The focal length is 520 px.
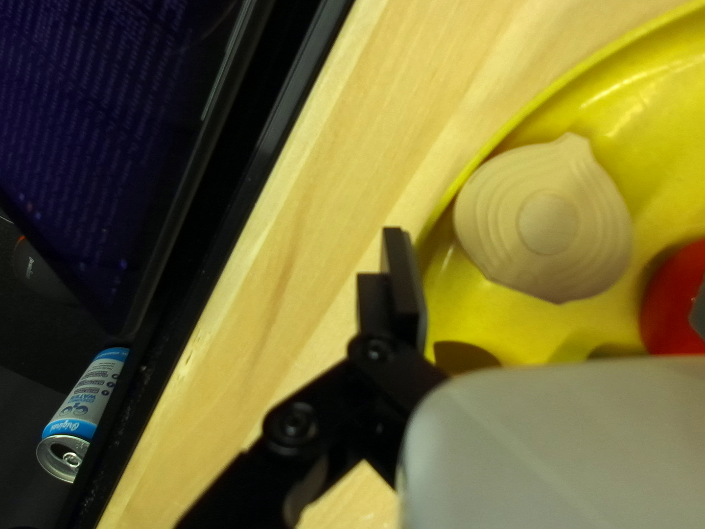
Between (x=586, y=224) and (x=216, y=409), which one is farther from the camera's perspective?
(x=216, y=409)

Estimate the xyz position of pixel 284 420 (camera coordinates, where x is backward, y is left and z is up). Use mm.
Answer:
(-92, 12, -28)

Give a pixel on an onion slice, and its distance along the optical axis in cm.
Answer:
(546, 221), 17.0 cm

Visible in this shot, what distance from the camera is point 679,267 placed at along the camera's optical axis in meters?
0.183

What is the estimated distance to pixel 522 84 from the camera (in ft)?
0.539

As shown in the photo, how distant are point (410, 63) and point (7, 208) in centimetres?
17.6

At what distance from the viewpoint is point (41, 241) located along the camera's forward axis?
20.6 cm

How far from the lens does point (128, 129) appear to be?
0.168m

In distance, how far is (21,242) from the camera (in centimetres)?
43.5

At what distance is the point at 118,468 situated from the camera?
260mm

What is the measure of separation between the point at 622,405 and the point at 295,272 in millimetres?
142

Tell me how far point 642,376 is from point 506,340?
0.132 meters

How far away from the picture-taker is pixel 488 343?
0.681 ft

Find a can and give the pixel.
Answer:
[86,411]

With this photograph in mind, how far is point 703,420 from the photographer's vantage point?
0.070 m

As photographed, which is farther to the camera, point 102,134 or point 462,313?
point 462,313

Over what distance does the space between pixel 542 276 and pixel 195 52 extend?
0.424ft

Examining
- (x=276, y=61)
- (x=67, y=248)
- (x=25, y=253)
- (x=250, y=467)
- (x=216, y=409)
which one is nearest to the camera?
(x=250, y=467)

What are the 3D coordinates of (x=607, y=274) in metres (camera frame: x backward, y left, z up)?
(-0.170, -0.083, -0.003)
